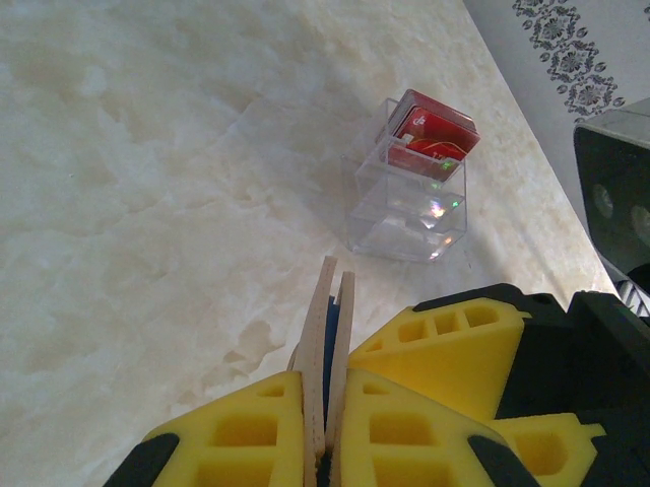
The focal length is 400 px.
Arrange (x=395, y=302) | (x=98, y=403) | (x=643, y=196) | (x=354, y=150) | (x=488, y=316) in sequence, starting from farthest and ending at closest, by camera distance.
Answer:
(x=354, y=150)
(x=395, y=302)
(x=98, y=403)
(x=488, y=316)
(x=643, y=196)

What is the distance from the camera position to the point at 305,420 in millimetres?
73

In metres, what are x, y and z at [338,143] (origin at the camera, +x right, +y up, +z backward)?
(0.019, 0.097, -0.375)

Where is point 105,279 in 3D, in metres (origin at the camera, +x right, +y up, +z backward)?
(-0.124, -0.019, -0.231)

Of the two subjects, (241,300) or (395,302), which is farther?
(395,302)

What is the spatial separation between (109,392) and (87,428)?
0.019 meters

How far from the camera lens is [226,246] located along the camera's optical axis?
28.0 cm

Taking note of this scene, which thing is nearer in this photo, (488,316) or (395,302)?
(488,316)

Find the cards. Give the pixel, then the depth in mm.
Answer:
(435,132), 342 mm

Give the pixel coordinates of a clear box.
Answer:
(411, 203)

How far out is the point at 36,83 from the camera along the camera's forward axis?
241mm

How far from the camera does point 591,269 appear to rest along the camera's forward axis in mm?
610

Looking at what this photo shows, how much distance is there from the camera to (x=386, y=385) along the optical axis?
0.083 metres

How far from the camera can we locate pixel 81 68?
0.849 ft

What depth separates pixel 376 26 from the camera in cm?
46.8

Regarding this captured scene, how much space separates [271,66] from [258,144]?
85 millimetres

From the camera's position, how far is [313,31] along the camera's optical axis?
40.0 cm

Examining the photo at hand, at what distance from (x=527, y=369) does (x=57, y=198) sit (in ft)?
0.824

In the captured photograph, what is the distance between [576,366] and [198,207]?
9.15 inches
